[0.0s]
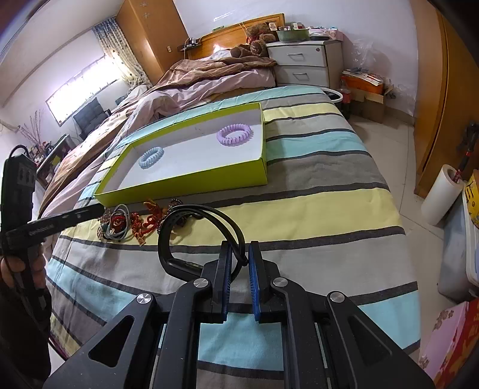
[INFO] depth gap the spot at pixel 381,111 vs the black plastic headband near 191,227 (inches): 27.0
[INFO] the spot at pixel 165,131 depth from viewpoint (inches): 12.3
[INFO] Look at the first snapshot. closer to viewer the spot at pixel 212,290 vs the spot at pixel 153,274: spot at pixel 212,290
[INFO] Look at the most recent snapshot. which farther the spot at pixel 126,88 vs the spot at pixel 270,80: spot at pixel 126,88
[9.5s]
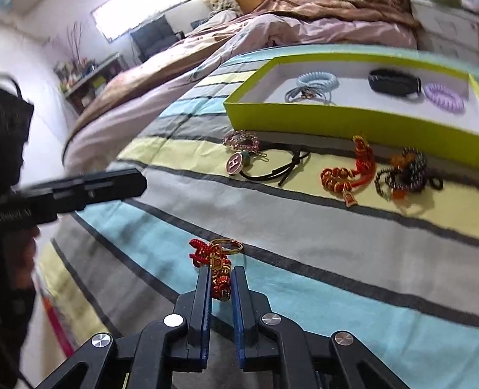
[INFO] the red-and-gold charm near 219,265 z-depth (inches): 5.3
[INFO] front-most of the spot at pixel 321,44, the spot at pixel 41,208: spot at pixel 41,208
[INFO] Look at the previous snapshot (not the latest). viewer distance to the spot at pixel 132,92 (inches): 80.7
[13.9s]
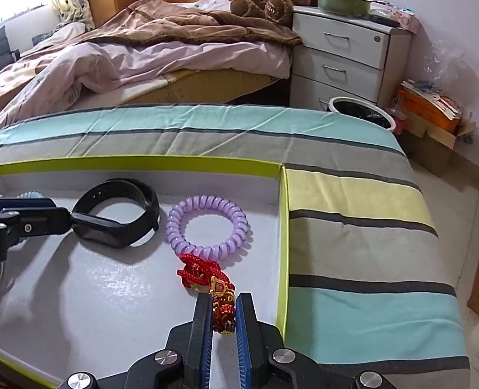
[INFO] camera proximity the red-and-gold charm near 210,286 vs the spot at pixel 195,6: red-and-gold charm near 210,286
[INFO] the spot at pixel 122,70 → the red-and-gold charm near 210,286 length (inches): 31.0
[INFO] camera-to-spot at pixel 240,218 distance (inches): 7.0
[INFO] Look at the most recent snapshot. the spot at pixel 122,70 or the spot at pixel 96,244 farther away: spot at pixel 122,70
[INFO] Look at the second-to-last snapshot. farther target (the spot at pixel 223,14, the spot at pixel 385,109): spot at pixel 223,14
